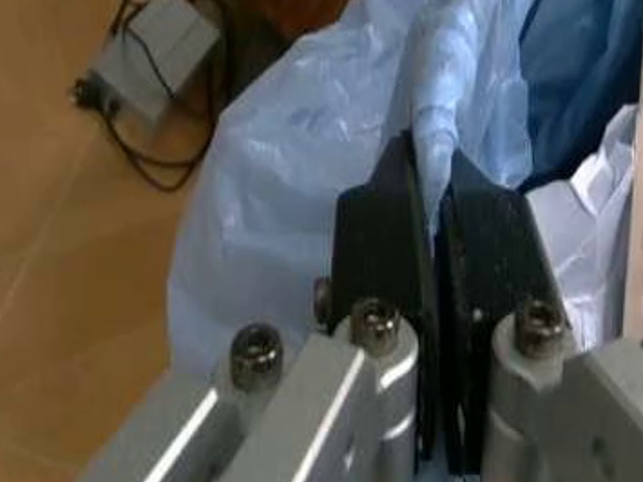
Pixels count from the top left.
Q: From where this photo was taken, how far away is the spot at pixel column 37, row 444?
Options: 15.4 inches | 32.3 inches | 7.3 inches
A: 32.3 inches
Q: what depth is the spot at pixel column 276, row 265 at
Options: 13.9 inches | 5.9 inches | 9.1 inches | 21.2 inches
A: 5.9 inches
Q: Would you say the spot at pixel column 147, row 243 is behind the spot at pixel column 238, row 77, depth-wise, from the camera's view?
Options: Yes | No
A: No
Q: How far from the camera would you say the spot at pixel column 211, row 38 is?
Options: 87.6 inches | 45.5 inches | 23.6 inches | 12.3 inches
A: 45.5 inches
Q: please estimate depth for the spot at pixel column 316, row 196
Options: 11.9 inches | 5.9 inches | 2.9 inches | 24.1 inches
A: 5.9 inches
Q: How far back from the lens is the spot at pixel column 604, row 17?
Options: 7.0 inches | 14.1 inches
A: 7.0 inches
